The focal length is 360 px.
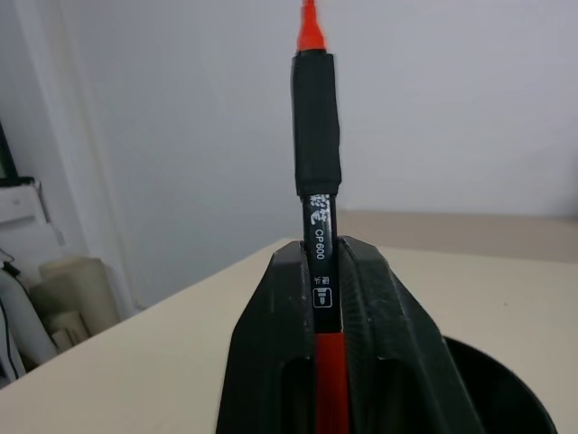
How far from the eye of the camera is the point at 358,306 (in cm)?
6.7

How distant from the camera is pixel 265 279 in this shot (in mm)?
78

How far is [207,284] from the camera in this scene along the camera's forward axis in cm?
51.6

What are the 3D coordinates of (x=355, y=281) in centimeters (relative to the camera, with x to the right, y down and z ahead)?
(1.4, 1.3, 7.3)

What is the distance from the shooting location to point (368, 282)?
7.2cm

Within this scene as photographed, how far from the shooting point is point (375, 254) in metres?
0.09

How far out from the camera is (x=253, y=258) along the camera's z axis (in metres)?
0.58

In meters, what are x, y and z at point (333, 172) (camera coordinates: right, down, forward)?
(0.013, -0.013, 0.101)

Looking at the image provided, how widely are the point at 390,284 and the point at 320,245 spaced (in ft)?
0.09

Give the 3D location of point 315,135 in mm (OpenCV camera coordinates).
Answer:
(8, -24, 101)

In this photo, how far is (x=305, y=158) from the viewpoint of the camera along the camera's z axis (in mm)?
101

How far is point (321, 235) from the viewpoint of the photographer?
0.318 ft

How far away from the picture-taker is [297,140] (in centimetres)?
10.4
